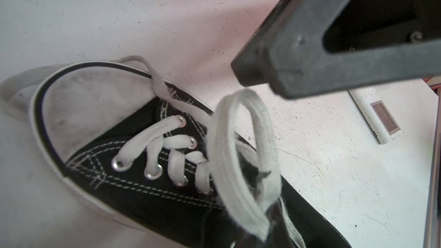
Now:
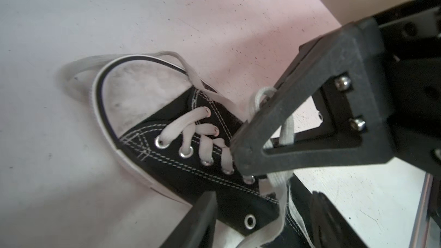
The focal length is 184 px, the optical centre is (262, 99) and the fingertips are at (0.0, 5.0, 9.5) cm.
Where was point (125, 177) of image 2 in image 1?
[81, 210]
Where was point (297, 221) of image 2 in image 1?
[295, 239]
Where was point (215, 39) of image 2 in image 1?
[193, 40]
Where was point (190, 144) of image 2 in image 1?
[157, 163]
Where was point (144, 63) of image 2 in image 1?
[99, 70]
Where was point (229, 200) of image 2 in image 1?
[209, 226]
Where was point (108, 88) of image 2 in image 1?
[50, 103]
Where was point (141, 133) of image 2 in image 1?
[92, 155]
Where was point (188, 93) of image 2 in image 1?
[156, 101]
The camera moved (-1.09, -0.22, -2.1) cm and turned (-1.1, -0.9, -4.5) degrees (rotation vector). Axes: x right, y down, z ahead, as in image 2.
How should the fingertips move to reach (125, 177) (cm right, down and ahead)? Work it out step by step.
In image 1: (81, 210)
Lens distortion: small
With the camera's turn undone = (81, 210) rotated by (1.1, 0.9, 4.5) degrees = (81, 190)
Parallax in x = 81 − 125 = -44 px
Pixels from centre = 81 − 262 = -181 px
Depth = (focal length × move right − pixels from centre × move ahead) / parallax = (184 × (-1.09) − (-181) × (-2.1)) / (-44) = (-200.56 − 380.1) / (-44) = -580.66 / (-44) = 13.2 cm
Right of the camera ≈ -9.9 cm
Down from the camera ≈ 5.2 cm
Offset = (right, down, depth) − fingertips = (-9.9, 5.2, 13.2) − (0.0, 5.0, 9.5) = (-9.9, 0.2, 3.7) cm
Between the fingers? no
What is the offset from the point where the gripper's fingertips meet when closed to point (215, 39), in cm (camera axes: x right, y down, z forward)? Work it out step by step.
In image 1: (193, 40)
Lens distortion: small
With the camera's turn undone = (193, 40) rotated by (1.1, 0.9, 4.5) degrees = (201, 31)
Parallax in x = 201 − 215 = -14 px
Pixels from centre = 201 − 262 = -61 px
Depth = (focal length × move right − pixels from centre × move ahead) / parallax = (184 × (-1.09) − (-61) × (-2.1)) / (-14) = (-200.56 − 128.1) / (-14) = -328.66 / (-14) = 23.5 cm
Right of the camera ≈ -6.1 cm
Down from the camera ≈ -7.3 cm
Offset = (right, down, depth) − fingertips = (-6.1, -7.3, 23.5) − (0.0, 5.0, 9.5) = (-6.1, -12.3, 14.0) cm
Between the fingers? no
